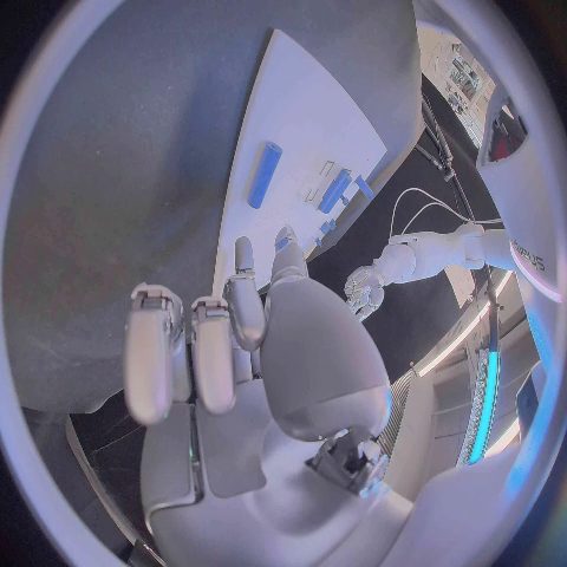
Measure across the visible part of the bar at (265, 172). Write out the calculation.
Physical span ≈ 4.7 cm
Opposite edges: (254, 206), (275, 145)
Span in the image = √((275 − 254)² + (206 − 145)²) = 65 px
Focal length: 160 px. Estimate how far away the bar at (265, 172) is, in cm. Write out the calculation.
Depth = focal length × physical span / span in the image = 160 × 4.7 / 65 = 11.6 cm
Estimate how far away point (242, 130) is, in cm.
9.1
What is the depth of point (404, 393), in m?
1.43
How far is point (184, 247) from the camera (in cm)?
14.1
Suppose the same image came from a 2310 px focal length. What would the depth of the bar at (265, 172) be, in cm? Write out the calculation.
Depth = focal length × physical span / span in the image = 2310 × 4.7 / 65 = 167.0 cm
